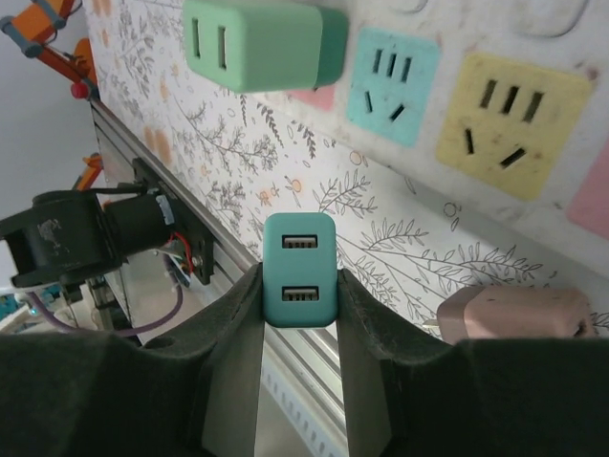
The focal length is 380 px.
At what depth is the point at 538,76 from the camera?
3.70 inches

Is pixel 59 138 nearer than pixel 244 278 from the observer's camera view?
No

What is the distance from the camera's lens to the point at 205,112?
1.010ft

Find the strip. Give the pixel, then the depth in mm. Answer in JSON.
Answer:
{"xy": [447, 23], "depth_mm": 107}

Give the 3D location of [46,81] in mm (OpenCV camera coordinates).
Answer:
(-389, -221, 561)

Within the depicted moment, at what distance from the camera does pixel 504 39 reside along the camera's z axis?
0.320ft

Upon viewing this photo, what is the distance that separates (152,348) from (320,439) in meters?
0.294

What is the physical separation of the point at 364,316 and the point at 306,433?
29.2 cm

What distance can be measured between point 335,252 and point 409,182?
0.063m

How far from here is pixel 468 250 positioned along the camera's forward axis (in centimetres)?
15.8

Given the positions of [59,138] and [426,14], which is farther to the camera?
[59,138]

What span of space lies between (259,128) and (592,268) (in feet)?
0.666

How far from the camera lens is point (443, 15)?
0.108 m

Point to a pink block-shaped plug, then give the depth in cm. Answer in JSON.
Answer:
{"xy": [514, 315], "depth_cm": 12.5}

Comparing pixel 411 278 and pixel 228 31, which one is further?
pixel 411 278

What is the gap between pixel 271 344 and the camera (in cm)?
34.1

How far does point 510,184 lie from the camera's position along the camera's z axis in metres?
0.107

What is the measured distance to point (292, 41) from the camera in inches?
4.75

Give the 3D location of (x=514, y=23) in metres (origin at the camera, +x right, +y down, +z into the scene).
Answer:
(0.054, -0.052, 0.095)
